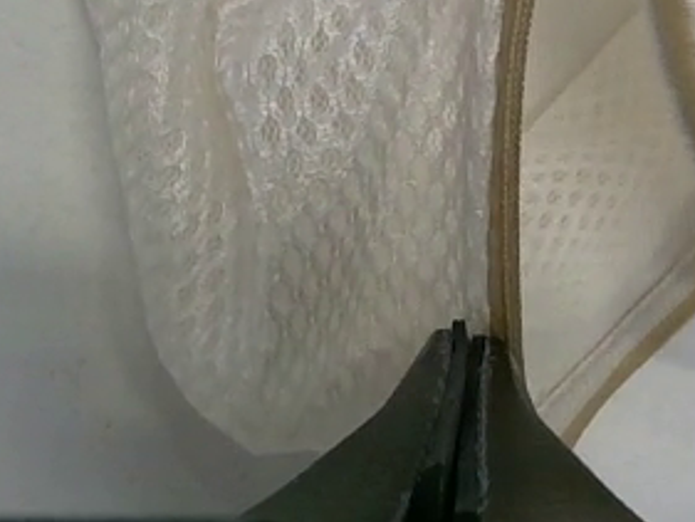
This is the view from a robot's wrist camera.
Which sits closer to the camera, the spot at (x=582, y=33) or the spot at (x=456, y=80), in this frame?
The spot at (x=456, y=80), by the look of it.

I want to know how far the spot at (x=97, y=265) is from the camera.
Roughly 6.8 in from the viewpoint.

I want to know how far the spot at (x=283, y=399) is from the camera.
It's about 7.1 in away.

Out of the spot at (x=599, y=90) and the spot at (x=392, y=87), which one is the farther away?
The spot at (x=599, y=90), by depth.

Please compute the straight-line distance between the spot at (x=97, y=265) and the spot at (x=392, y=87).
About 2.3 in.

